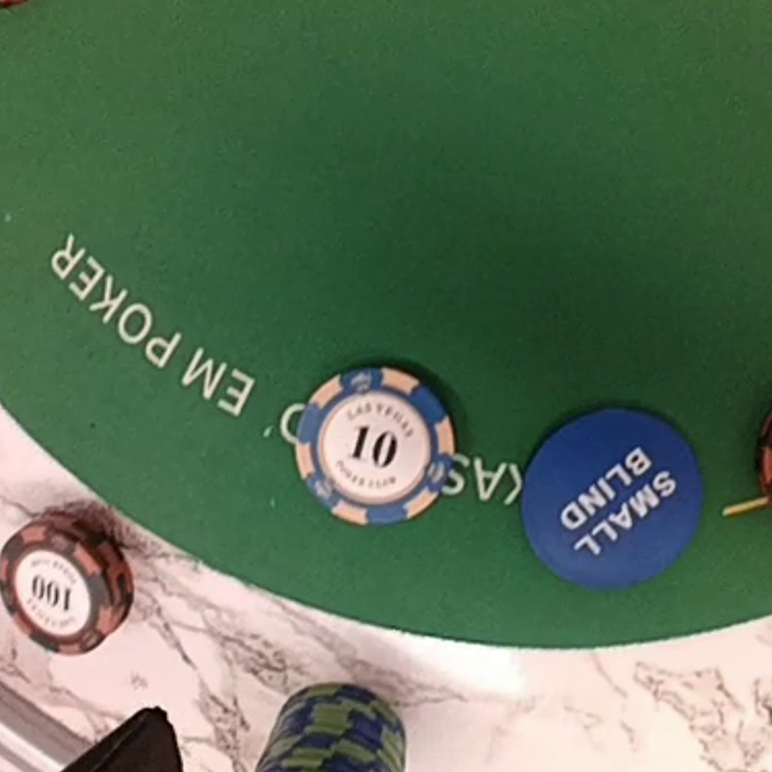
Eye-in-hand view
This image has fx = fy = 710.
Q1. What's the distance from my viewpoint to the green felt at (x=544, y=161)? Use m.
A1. 0.173 m

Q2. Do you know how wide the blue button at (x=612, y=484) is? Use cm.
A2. 4.8 cm

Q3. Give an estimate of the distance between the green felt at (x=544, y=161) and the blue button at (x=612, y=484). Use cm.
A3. 8.5 cm

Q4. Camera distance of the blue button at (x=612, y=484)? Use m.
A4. 0.181 m

